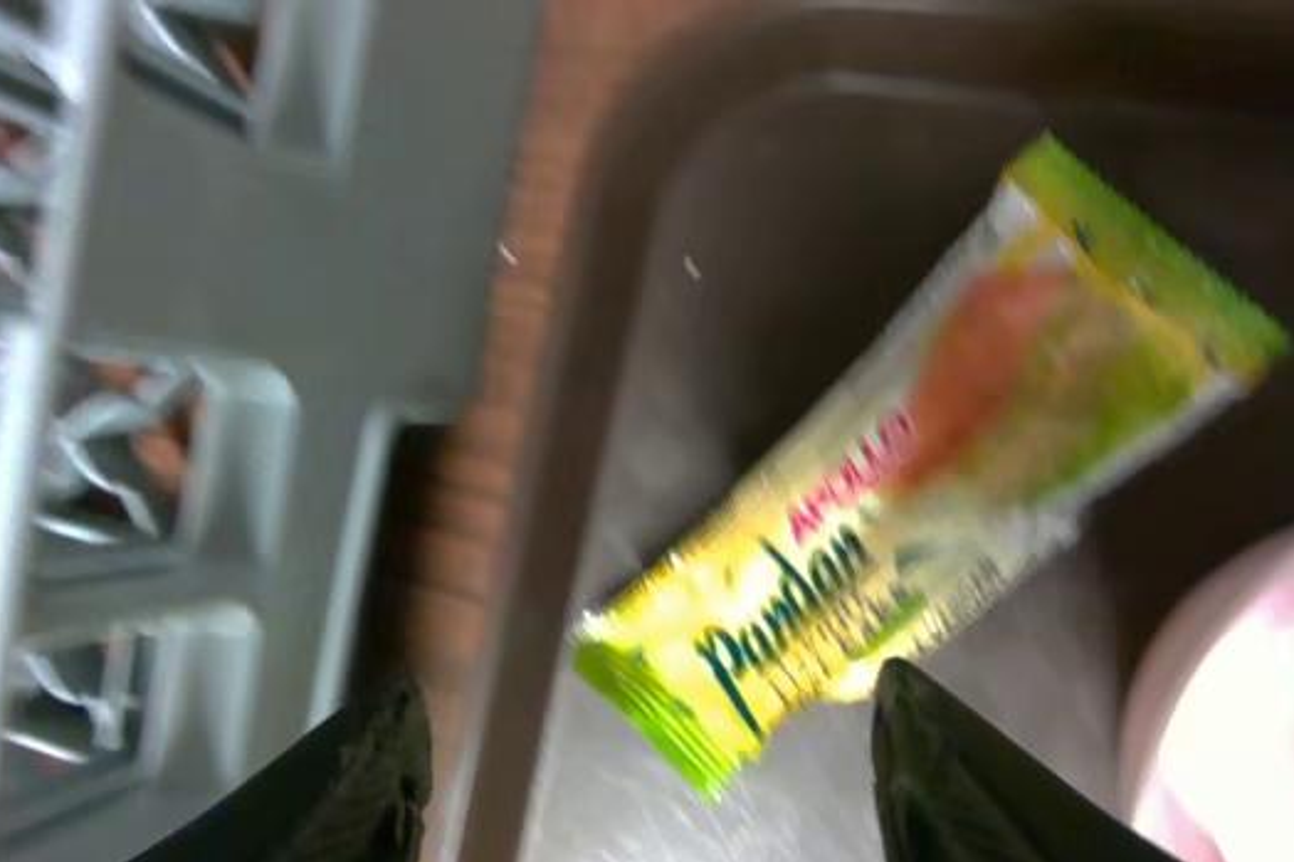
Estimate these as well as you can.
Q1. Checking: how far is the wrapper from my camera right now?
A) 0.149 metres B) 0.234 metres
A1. A

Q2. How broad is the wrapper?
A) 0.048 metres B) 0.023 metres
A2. A

